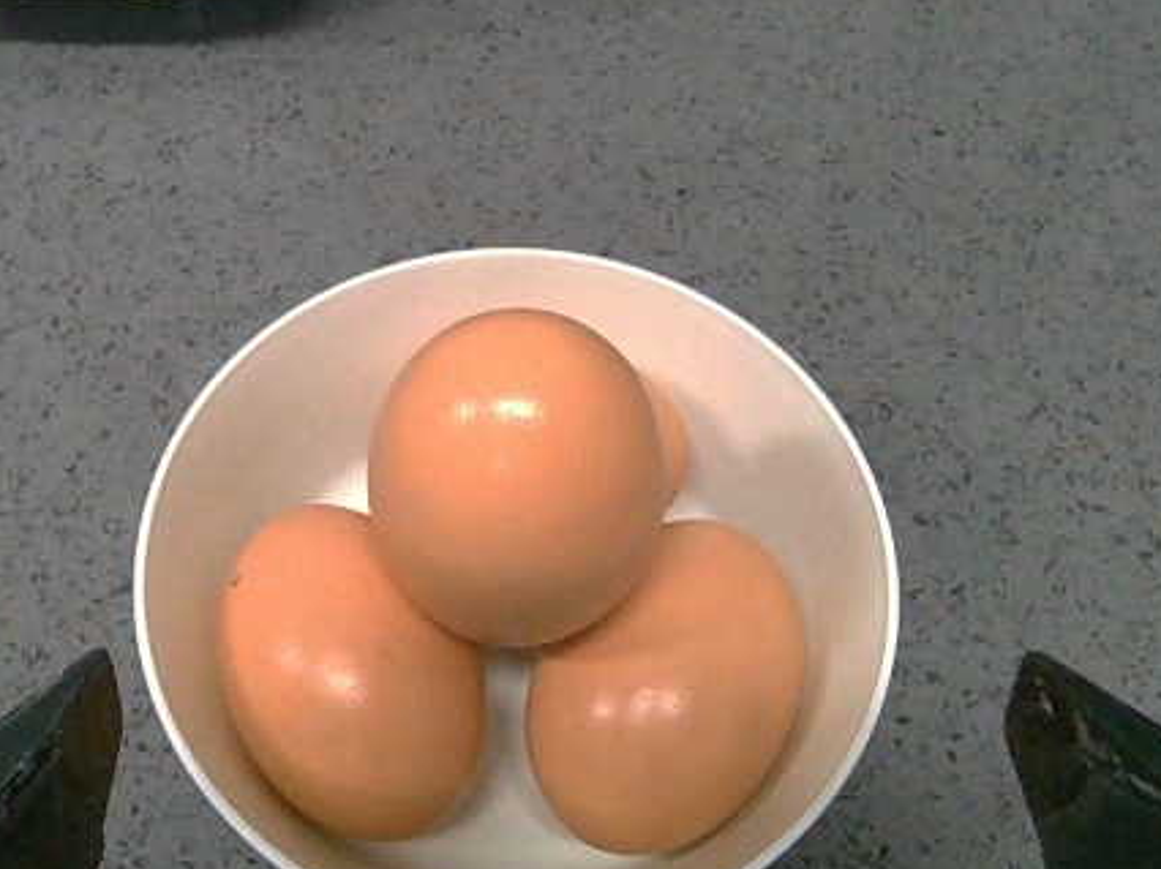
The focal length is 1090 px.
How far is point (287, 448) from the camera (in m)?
0.195
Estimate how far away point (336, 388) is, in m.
0.198
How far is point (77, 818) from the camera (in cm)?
9.1
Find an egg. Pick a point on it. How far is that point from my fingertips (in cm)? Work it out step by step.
Where the fingertips would meet: at (543, 683), depth ≈ 10.0 cm
Egg: at (663, 709), depth ≈ 15.6 cm
Forward = object depth - fingertip depth = 15.6 - 10.0 = 5.6 cm
Right of the fingertips ≈ 2.2 cm
Down from the fingertips ≈ 1.6 cm
Total distance = √(forward² + right² + down²) = √(5.6² + 2.2² + 1.6²) = 6.2 cm
